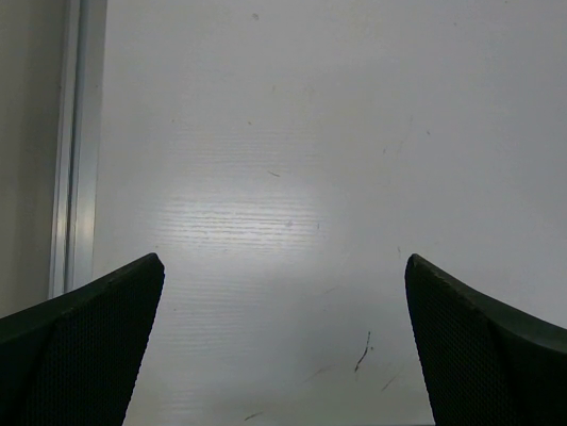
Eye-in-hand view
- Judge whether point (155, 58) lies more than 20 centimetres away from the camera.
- Yes.
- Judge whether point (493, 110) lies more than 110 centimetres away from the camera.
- No.
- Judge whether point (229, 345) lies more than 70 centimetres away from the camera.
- No.
